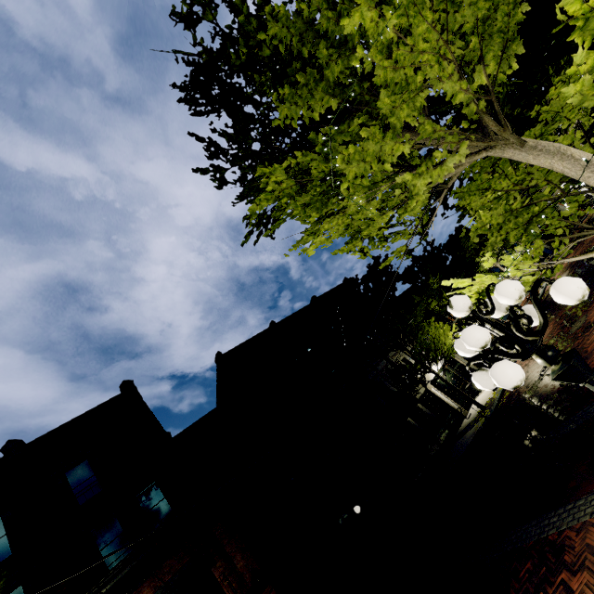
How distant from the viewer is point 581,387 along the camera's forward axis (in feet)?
29.9

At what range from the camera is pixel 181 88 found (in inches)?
231

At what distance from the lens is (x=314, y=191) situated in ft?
13.3

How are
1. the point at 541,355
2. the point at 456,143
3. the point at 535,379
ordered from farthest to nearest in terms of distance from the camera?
the point at 535,379
the point at 456,143
the point at 541,355

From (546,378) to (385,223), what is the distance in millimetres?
12010

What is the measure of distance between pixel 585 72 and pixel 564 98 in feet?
7.76

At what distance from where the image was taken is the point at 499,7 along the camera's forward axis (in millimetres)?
3201

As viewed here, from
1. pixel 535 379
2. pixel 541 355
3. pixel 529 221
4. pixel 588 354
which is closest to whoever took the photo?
pixel 541 355

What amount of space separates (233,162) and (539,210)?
576cm

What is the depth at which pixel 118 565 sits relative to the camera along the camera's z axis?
10.7 metres

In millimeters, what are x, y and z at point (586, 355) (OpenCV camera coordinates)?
(10016, 2042, 10289)

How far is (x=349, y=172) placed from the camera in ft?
11.9

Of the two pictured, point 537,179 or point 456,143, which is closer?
point 456,143

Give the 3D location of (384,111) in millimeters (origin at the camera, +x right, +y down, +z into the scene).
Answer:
(1019, -2150, 3449)

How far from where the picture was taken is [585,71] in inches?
98.1

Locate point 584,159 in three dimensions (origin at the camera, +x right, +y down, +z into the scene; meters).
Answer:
(2.55, -1.22, 2.64)

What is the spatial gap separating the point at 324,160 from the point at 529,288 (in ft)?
12.0

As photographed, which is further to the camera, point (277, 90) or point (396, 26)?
point (277, 90)

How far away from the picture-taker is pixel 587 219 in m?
32.8

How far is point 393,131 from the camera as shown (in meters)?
3.52

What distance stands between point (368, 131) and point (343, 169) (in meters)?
0.49

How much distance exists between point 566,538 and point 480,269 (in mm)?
29805

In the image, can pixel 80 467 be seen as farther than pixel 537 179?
Yes
